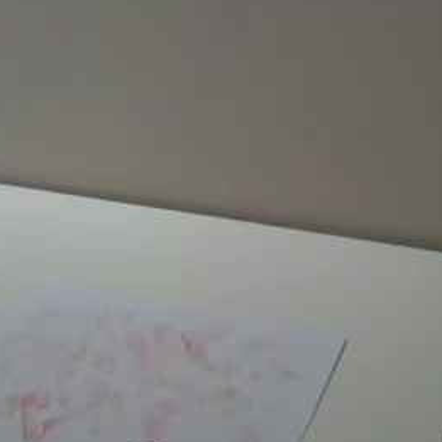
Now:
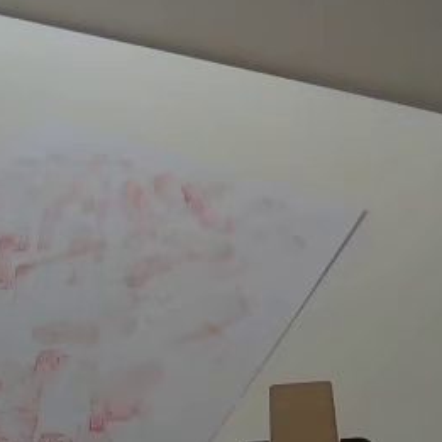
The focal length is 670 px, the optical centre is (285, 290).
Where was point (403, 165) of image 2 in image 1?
[372, 296]
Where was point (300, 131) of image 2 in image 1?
[277, 272]
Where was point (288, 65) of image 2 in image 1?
[258, 212]
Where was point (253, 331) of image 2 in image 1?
out of view
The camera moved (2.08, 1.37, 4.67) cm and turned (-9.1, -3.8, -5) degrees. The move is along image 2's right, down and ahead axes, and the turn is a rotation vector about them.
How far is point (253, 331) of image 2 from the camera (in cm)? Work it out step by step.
Same point in image 1: out of view, so can't triangulate
Depth ≈ 29.1 cm
